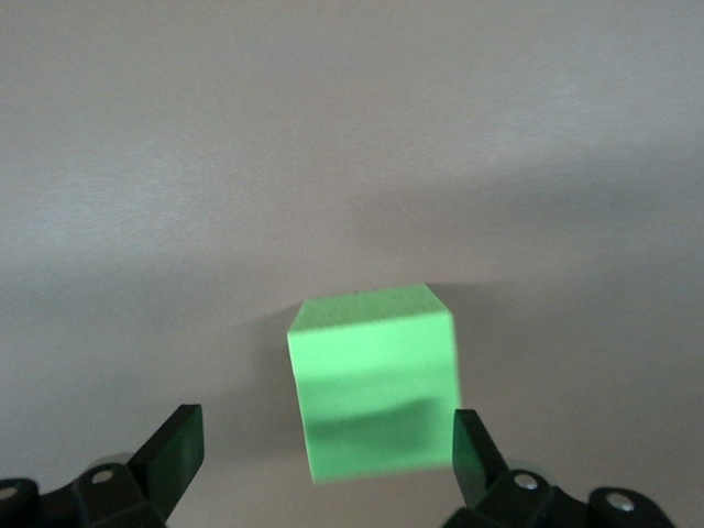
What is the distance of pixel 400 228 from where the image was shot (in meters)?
0.207

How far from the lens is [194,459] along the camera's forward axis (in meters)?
0.142

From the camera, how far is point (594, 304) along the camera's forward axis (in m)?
0.213

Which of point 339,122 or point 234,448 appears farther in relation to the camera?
point 234,448

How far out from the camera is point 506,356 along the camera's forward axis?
8.53 inches

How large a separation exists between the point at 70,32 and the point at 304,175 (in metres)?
0.123

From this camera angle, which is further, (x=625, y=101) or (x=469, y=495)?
(x=625, y=101)

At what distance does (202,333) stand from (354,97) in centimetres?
13.7

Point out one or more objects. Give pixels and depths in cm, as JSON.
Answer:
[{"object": "green block", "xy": [375, 380], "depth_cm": 15.0}]

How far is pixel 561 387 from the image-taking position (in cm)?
21.9

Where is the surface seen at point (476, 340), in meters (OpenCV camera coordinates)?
(0.061, 0.036, 0.215)

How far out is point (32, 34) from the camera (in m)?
0.193

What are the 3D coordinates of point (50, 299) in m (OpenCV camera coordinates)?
(-0.152, 0.015, 0.210)

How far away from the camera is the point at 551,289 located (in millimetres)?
212

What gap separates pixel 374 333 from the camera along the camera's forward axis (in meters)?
0.148

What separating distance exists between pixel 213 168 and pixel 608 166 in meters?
0.189

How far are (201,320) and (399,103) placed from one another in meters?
0.142

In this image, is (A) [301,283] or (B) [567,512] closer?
(B) [567,512]
